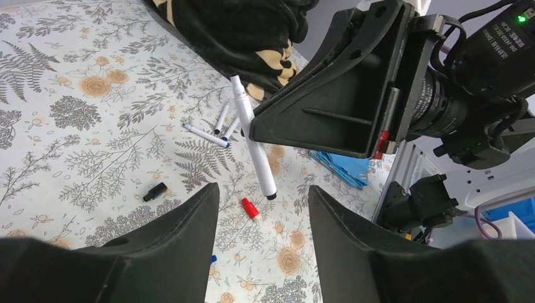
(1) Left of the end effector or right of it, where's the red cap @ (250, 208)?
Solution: left
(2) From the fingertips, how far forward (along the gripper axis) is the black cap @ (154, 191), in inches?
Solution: 4.7 in
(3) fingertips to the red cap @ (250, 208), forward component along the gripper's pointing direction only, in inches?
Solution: 5.2 in
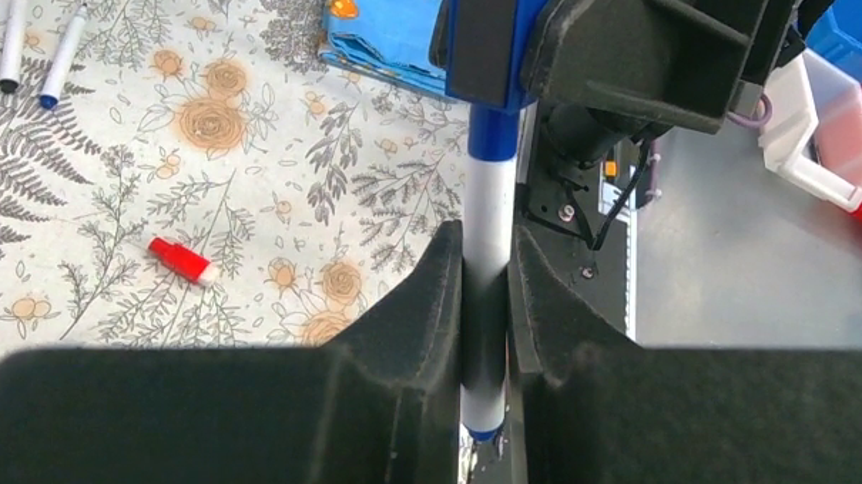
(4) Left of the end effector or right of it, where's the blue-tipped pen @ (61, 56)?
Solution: left
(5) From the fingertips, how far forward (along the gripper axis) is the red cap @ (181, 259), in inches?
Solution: 4.0 in
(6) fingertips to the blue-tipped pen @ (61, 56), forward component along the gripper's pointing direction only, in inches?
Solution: 8.4 in
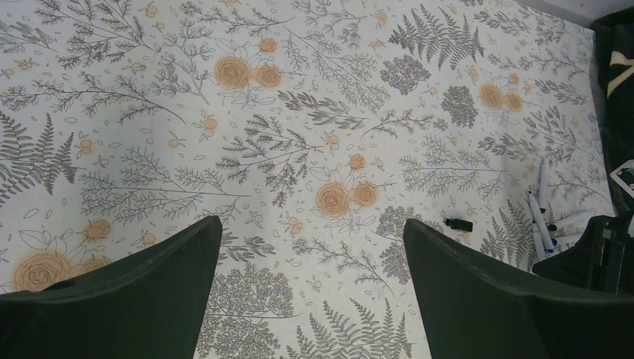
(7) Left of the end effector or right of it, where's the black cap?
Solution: right
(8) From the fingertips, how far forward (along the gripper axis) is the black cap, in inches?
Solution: 5.2 in
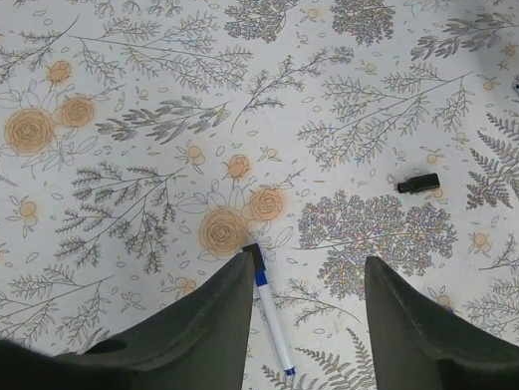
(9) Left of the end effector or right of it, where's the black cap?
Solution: right
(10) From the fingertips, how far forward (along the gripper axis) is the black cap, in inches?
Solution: 6.3 in
